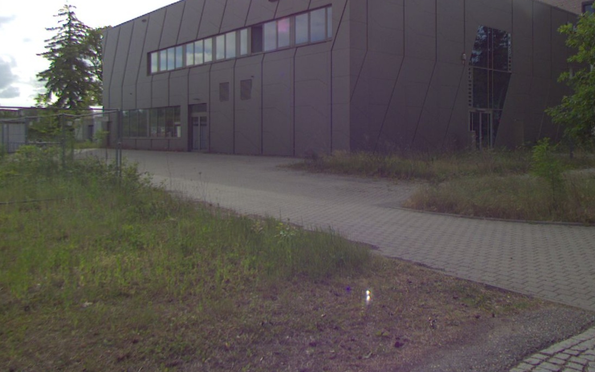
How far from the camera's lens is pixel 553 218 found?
30.7 feet

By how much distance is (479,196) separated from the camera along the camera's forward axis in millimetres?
10193

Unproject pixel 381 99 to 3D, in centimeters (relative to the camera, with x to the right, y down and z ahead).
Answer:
(400, -397, 2542)

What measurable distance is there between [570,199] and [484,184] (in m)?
1.56

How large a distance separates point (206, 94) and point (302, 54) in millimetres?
9131

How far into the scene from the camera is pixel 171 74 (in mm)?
36637

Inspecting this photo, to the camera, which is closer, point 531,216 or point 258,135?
point 531,216

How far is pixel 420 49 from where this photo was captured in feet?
89.1

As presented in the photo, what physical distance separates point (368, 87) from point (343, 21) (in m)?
3.14

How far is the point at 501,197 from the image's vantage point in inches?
396

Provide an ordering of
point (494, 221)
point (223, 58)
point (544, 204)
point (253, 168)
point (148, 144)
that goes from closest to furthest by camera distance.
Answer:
point (494, 221) → point (544, 204) → point (253, 168) → point (223, 58) → point (148, 144)

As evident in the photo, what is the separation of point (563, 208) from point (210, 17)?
27.0 meters

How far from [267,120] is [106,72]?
2258 centimetres

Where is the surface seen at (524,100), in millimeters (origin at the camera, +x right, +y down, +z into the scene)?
(14710, -5302, 34578)

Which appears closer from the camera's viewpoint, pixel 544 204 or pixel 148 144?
pixel 544 204

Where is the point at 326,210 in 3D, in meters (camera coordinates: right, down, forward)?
(0.53, 0.43, 10.01)

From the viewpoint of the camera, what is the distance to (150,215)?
361 inches

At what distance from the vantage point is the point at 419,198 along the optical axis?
35.3 ft

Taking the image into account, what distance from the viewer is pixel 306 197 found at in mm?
11977

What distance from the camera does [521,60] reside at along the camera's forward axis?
3415cm

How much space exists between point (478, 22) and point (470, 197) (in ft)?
77.1

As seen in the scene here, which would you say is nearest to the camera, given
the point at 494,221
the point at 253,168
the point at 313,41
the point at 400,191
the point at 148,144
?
the point at 494,221
